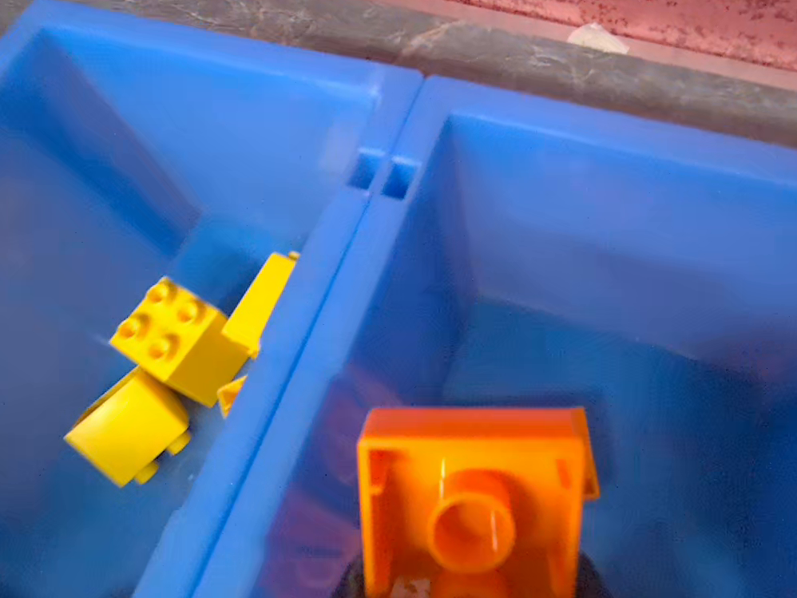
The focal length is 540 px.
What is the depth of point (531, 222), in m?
0.185
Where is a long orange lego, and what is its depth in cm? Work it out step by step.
Pixel: (476, 484)
Opposite edges: (366, 593), (573, 593)
Size in the image = 573 − 366 = 207 px
True size ≈ 3.1 cm
Depth = focal length × true size / size in the image = 540 × 3.1 / 207 = 8.1 cm
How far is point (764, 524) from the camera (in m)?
0.188
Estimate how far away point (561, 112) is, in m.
0.151
